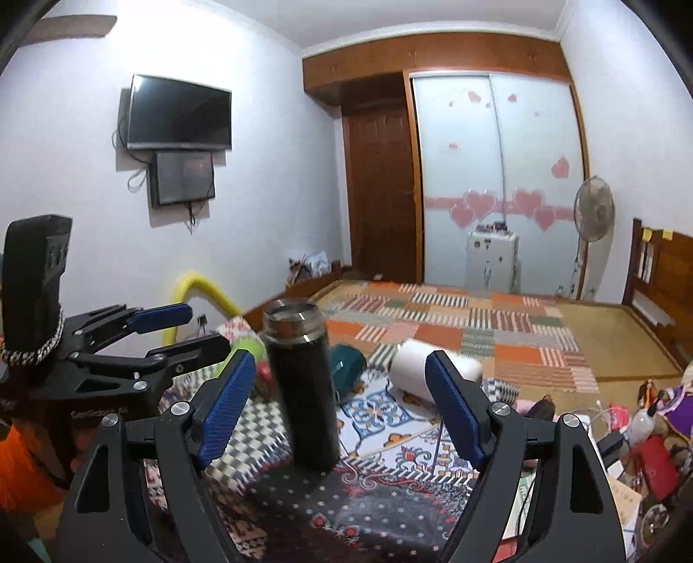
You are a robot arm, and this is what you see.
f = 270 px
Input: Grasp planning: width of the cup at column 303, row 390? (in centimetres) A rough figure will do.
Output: 5
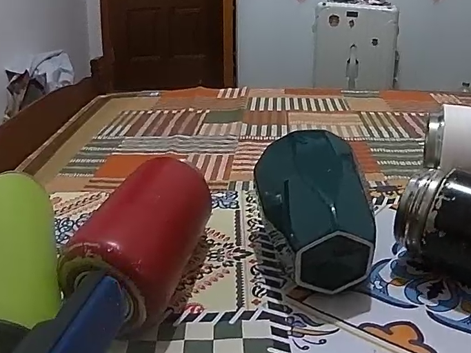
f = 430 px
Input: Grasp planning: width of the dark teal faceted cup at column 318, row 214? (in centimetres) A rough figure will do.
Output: 6
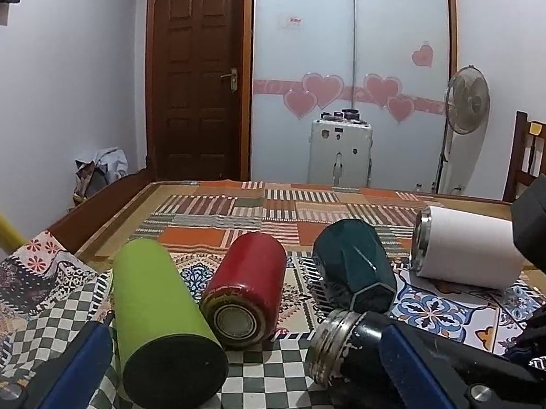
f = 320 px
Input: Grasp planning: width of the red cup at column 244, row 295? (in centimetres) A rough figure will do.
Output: 6
